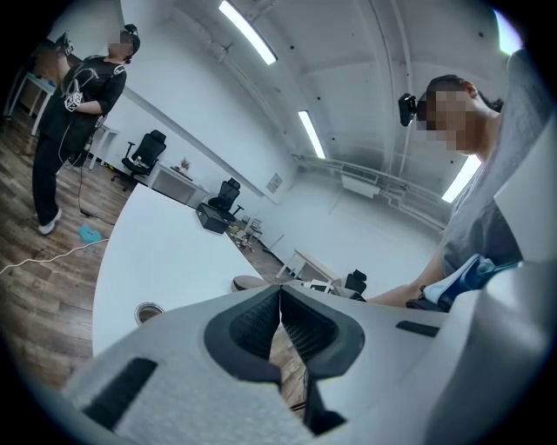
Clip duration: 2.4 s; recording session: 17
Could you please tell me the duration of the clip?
The clip's duration is 2.4 s.
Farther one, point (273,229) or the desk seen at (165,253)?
Point (273,229)
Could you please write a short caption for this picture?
A gripper's wide-angle view of a bright indoor workspace with people wearing head-mounted gear.
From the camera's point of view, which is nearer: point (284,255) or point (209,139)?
Point (209,139)
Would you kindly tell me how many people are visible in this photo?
There are two people visible in the photo.
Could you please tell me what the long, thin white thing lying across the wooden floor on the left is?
A white cable
